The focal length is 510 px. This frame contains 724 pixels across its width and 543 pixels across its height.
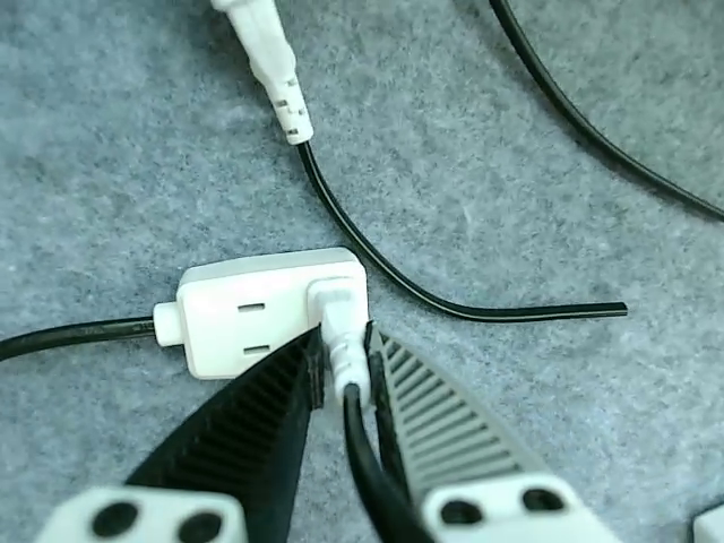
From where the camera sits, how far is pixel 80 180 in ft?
0.39

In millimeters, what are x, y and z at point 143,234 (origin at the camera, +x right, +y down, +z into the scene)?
(-53, -9, 123)

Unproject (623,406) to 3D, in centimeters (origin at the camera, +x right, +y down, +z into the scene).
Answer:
(7.7, 3.9, 15.0)

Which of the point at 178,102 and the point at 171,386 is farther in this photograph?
the point at 171,386

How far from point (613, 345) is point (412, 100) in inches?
3.45

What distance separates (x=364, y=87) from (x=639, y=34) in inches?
2.52

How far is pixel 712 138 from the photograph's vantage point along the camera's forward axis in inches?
4.95

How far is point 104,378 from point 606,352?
0.14 metres

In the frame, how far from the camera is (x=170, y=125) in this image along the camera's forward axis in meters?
0.12

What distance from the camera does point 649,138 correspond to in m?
0.12

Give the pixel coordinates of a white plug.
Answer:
(336, 309)

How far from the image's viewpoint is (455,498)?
7.7 cm

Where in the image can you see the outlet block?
(243,311)

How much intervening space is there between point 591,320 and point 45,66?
5.72 inches

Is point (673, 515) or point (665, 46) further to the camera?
point (673, 515)

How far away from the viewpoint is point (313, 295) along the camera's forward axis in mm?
123

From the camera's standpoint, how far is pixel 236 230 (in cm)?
12.4

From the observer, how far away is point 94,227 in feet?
0.40

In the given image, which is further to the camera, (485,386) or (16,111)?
(485,386)
